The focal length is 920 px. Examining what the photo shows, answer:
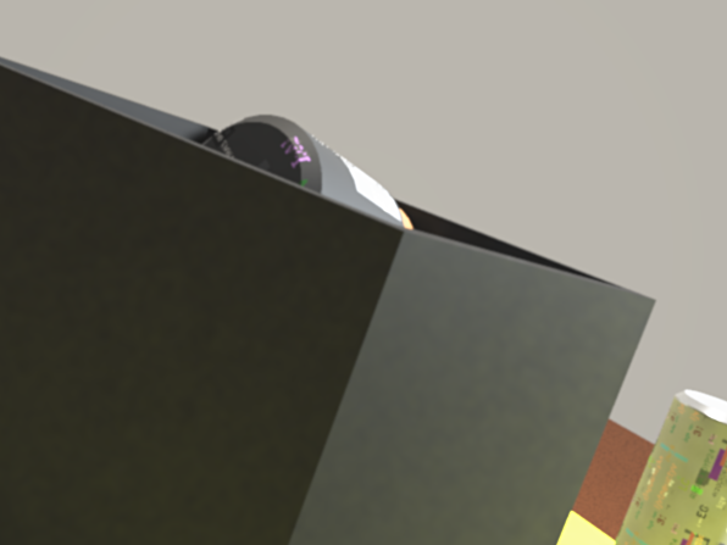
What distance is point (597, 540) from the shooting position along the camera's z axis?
2.020ft

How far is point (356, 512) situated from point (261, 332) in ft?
0.196

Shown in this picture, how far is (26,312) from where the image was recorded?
32.7 centimetres

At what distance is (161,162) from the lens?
0.294m

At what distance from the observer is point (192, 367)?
0.904ft

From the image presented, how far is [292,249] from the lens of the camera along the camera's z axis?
0.846ft

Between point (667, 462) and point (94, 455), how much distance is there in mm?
338

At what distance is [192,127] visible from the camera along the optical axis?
0.546 m

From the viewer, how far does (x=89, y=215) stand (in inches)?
12.30

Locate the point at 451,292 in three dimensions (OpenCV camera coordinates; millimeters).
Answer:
(25, 6, 265)

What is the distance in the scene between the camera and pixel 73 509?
0.300 metres

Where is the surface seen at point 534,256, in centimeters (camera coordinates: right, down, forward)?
(7.8, -0.7, 42.1)

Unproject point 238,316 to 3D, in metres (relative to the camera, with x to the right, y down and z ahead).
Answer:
(-0.036, 0.013, 0.267)

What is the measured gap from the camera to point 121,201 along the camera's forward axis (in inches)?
11.95
